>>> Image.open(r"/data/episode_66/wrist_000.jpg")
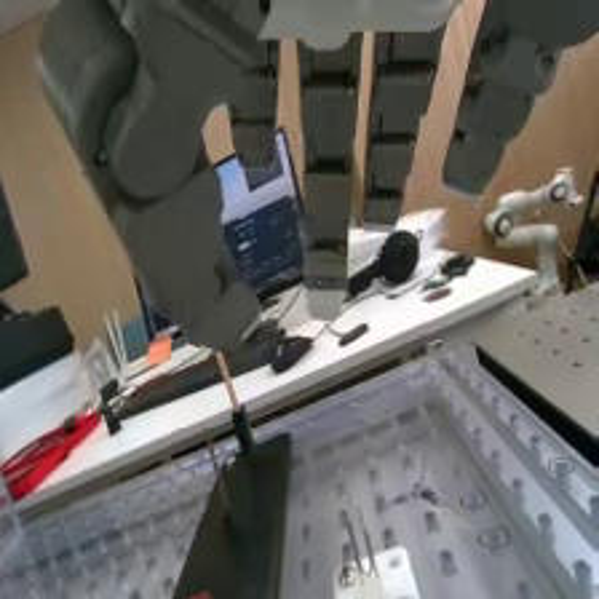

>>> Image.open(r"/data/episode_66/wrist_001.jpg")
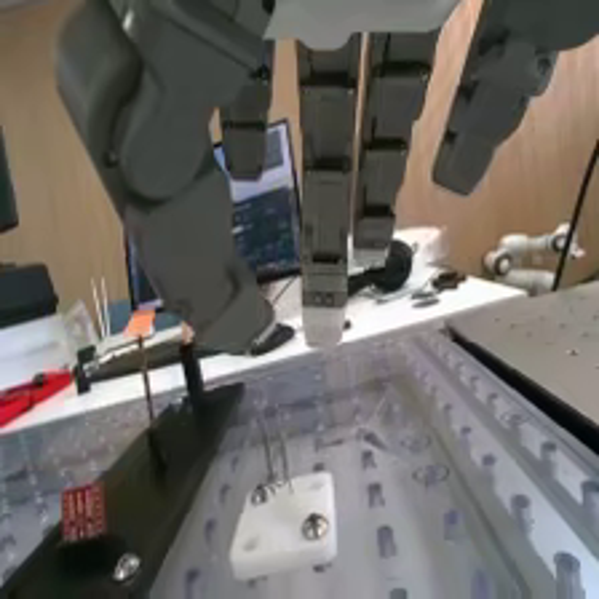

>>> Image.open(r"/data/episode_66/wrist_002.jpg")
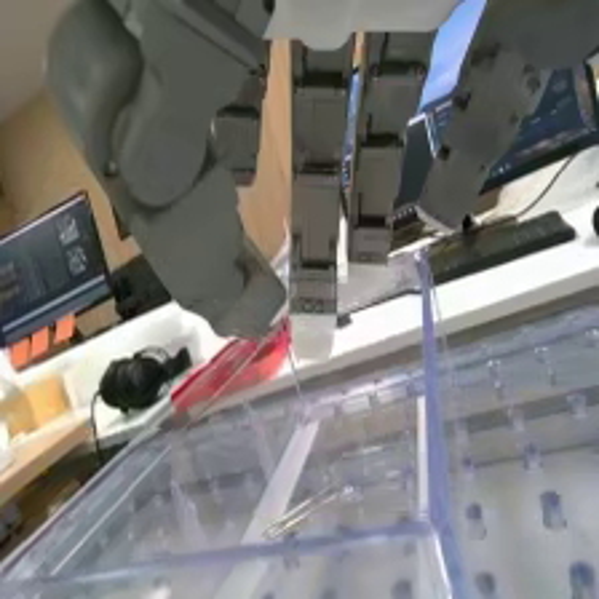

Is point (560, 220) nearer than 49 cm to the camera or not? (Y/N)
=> N
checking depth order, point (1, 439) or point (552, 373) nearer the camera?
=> point (552, 373)
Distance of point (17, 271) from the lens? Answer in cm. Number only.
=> 142.8
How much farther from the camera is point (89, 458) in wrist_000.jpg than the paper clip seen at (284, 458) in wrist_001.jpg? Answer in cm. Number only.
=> 54.7
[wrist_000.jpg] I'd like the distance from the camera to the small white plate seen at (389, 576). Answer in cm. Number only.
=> 17.5
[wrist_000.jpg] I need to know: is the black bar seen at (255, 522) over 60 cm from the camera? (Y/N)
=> N
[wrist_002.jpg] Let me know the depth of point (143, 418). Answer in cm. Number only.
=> 74.0
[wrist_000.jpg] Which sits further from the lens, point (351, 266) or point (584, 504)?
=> point (351, 266)
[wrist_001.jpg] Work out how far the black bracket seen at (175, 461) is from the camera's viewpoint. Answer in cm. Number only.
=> 21.2
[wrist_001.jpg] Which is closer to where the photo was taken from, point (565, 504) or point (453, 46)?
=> point (565, 504)
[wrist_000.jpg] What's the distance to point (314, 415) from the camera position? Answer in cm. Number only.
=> 36.7
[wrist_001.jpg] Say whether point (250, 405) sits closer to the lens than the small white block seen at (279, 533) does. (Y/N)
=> N
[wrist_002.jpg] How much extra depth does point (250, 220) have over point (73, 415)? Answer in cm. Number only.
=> 172.5
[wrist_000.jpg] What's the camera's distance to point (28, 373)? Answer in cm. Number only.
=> 113.5
